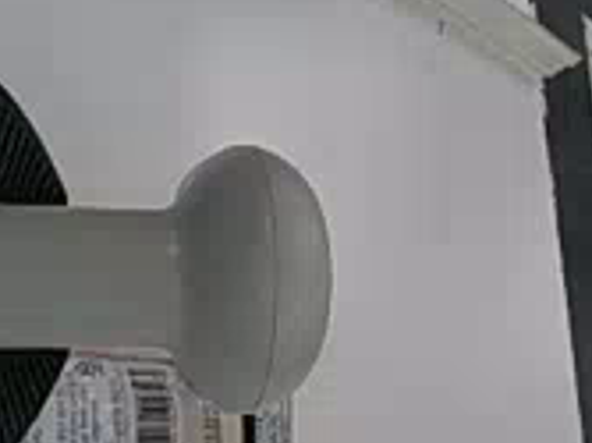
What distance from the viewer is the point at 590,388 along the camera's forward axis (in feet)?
6.913

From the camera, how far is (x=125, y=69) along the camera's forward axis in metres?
0.399

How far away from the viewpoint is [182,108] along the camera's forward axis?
415mm

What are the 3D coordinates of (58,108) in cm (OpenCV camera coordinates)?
(-11.0, -5.2, 36.4)

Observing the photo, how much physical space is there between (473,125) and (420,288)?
0.164m

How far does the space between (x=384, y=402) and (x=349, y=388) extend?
0.030m

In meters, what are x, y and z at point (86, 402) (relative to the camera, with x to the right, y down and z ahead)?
(-0.074, 0.064, 0.271)

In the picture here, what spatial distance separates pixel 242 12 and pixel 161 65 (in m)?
0.079

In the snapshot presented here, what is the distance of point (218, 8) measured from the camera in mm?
454

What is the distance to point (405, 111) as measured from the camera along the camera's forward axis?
0.552 m

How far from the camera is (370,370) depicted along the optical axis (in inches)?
17.92

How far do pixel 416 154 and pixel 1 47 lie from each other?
29.3 centimetres

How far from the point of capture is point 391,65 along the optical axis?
556mm

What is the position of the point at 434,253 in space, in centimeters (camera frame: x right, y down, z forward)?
(9.5, 2.3, 52.8)

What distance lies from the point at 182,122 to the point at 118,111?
0.123 ft

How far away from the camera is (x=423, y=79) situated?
1.892 ft

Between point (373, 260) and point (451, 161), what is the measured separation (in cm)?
13.1

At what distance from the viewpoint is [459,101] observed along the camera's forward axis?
1.974ft
